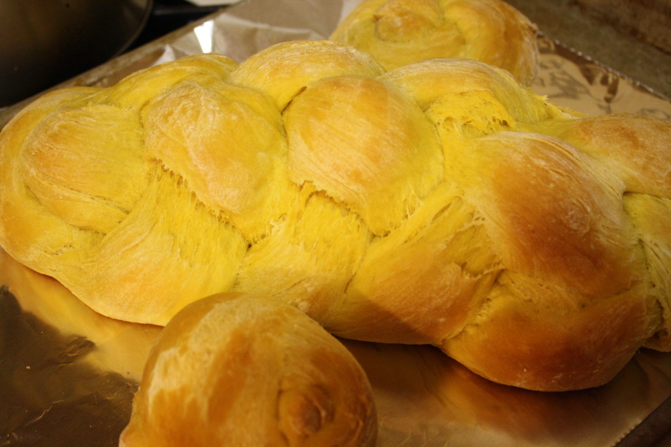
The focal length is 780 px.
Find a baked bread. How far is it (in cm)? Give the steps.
Location: (250, 382)
Edges: (143, 375), (369, 386)
Size in the image = sqrt((369 - 143)**2 + (386 - 375)**2) = 226 px
Physical size ~ 8.5 cm
Distance = focal length * physical size / size in the image = 780 * 8.5 / 226 = 29.3 cm
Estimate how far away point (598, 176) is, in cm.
33.6
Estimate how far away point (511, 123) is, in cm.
35.9
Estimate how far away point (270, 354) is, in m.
0.295
